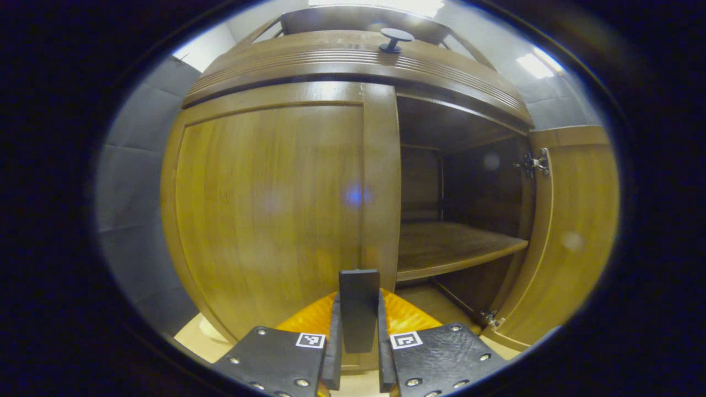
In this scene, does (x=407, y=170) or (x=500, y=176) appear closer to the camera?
(x=500, y=176)

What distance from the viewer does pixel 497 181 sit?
317 millimetres

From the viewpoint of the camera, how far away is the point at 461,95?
16.5 cm

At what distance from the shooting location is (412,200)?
1.841ft

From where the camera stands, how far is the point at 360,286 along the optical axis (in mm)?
114

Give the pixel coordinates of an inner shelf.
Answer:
(452, 248)

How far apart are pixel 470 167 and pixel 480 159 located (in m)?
0.050

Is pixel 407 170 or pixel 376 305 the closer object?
pixel 376 305

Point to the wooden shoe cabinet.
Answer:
[353, 60]

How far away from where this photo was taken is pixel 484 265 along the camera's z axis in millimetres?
339

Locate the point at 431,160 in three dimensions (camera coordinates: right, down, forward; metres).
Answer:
(0.276, -0.163, 0.559)

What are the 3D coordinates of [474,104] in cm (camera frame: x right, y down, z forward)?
(18.1, -16.4, 17.5)

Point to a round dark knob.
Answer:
(396, 37)

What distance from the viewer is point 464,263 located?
0.185 metres

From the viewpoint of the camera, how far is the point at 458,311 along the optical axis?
36.1cm

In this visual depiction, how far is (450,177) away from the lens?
526mm

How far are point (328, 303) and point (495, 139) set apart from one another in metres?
0.452

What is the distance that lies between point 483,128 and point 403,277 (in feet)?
1.059

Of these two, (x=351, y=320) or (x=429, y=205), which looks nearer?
(x=351, y=320)

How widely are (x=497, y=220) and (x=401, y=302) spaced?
0.374 meters
